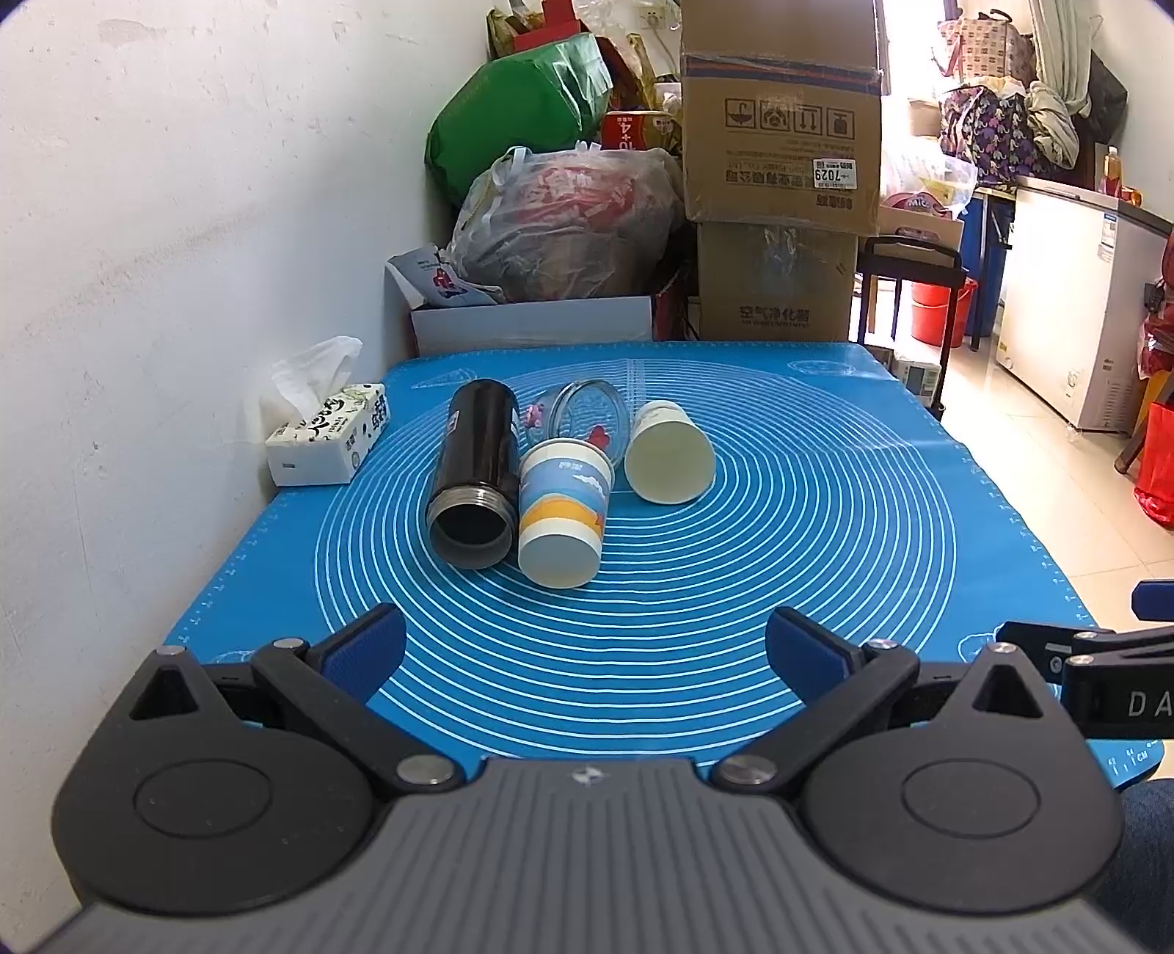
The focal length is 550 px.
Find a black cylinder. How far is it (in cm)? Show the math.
Location: (470, 514)
Edge pixels: (435, 473), (517, 475)
Size in pixels = sqrt((517 - 435)^2 + (475 - 473)^2) = 82 px
True size ≈ 5.7 cm
Distance from the camera = focal length * true size / size in pixels = 550 * 5.7 / 82 = 38.2 cm
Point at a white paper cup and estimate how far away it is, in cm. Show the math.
Location: (670, 465)
Edge pixels: (661, 504), (683, 410)
Size in pixels = sqrt((683 - 661)^2 + (504 - 410)^2) = 97 px
True size ≈ 7.2 cm
Distance from the camera = focal length * true size / size in pixels = 550 * 7.2 / 97 = 40.8 cm
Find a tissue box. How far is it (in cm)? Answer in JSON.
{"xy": [323, 448], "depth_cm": 45.4}
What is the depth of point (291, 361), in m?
0.47
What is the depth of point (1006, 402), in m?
1.51
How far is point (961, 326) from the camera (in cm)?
193.3
